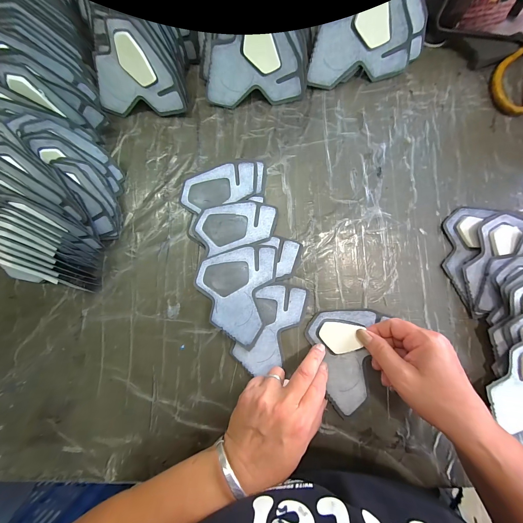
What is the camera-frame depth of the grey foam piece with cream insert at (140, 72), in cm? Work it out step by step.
Opposite edges: (126, 18), (125, 116)
Actual span across the view ≈ 12.7 cm
Apparent span = √((126 - 125)² + (116 - 18)²) = 98 px
Focal length ≈ 240 px
Depth = focal length × actual span / apparent span = 240 × 12.7 / 98 = 31.1 cm
